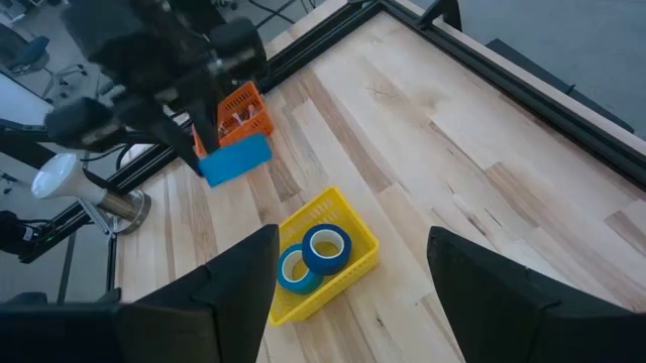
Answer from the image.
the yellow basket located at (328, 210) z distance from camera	44.5 centimetres
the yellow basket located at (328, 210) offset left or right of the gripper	Left by 0.4 centimetres
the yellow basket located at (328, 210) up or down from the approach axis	Down
